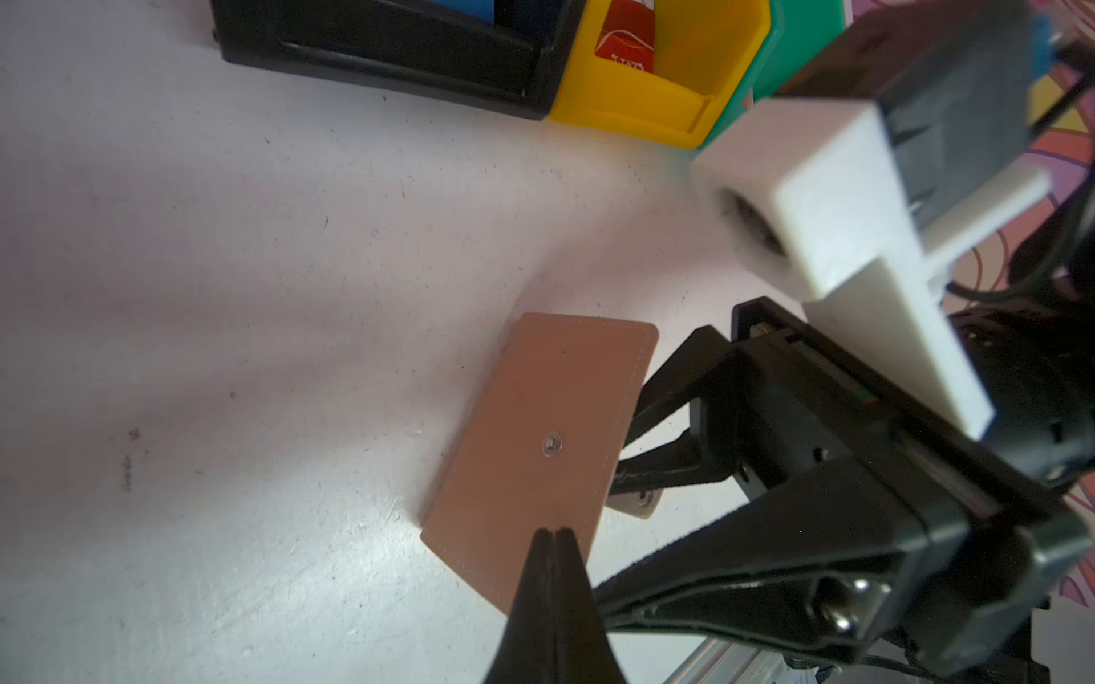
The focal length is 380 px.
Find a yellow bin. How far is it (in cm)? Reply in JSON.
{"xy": [667, 105], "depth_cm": 21.4}
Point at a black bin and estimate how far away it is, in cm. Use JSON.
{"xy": [408, 46], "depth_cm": 13.6}
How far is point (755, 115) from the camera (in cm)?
8.2
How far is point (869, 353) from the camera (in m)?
0.107
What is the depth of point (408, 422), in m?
0.167
